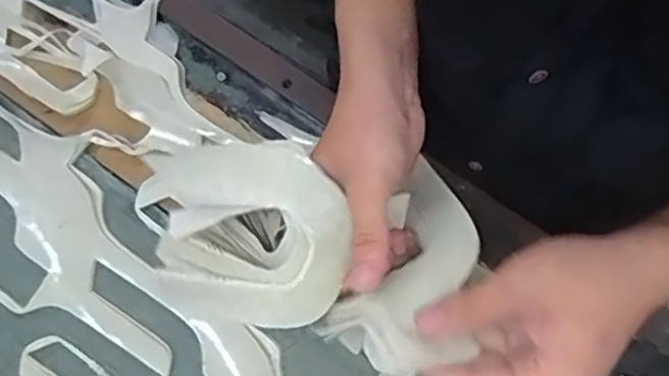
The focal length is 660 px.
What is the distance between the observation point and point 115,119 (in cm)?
61.3

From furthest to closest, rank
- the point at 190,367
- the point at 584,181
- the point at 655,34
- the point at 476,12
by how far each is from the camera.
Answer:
the point at 190,367 > the point at 584,181 > the point at 476,12 > the point at 655,34

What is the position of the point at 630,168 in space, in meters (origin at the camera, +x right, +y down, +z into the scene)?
(0.187, -0.013, 0.415)

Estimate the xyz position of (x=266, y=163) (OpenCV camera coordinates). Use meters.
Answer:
(-0.037, -0.013, 0.359)

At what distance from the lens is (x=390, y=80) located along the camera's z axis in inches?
15.19

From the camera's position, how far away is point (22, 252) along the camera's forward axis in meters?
0.588

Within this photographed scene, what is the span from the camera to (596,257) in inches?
13.14

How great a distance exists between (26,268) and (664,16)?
1.758ft

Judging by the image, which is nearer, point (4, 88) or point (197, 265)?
point (197, 265)

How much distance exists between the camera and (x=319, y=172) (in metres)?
0.360

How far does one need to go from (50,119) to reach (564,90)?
47.1cm

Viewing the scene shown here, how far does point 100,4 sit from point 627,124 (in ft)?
1.564

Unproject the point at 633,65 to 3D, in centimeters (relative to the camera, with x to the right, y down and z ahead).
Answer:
(15.7, -6.4, 34.5)

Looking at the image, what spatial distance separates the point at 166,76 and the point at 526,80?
0.367m

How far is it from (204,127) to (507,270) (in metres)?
0.343

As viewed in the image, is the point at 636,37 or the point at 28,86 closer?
the point at 636,37

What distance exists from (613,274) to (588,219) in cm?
15.5

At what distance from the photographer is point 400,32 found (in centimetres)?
40.1

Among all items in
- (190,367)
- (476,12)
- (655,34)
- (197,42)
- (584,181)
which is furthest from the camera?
(197,42)

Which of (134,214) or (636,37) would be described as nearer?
(636,37)

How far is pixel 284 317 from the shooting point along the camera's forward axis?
383 mm

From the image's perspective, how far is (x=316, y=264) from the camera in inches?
14.59

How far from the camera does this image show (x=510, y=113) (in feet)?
1.260
